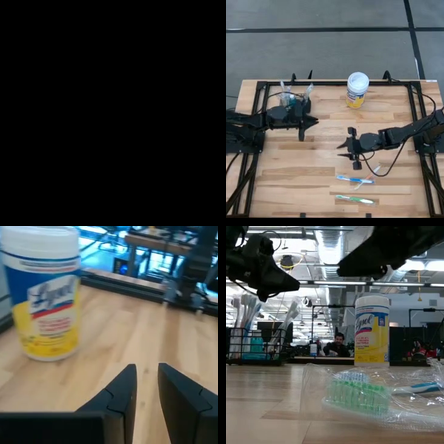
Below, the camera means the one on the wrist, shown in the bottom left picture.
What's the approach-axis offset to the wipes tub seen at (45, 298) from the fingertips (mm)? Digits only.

186

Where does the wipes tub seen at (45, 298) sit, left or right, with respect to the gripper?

left

